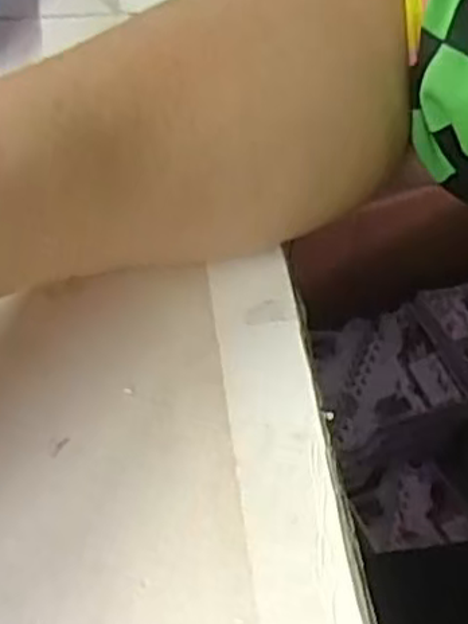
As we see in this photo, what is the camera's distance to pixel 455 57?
262 millimetres

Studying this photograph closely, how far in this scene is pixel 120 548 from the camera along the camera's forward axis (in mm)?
213

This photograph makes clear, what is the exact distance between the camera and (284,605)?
207 millimetres

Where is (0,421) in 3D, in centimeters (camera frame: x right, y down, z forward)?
(-6.6, 3.1, 23.3)

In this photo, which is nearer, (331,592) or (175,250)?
(331,592)

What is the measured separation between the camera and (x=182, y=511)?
0.220 meters

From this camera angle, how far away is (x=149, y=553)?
21.3 cm

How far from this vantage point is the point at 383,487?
36.81 inches

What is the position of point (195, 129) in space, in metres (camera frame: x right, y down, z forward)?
(-0.011, -0.051, 0.237)

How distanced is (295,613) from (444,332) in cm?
80.5

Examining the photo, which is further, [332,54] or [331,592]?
[332,54]

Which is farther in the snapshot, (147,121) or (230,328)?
(230,328)

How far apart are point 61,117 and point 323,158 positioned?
0.278 feet

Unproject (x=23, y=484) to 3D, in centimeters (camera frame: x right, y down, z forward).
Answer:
(-5.7, 4.7, 22.3)

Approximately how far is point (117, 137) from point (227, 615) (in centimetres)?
12.5

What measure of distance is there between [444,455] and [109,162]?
2.666 ft

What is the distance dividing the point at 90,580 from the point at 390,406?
2.477 ft

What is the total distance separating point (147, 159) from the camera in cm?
22.6

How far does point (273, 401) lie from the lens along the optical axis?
24.4 cm

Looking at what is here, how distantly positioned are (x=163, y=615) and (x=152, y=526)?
0.024m

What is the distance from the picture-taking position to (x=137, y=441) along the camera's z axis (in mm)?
233
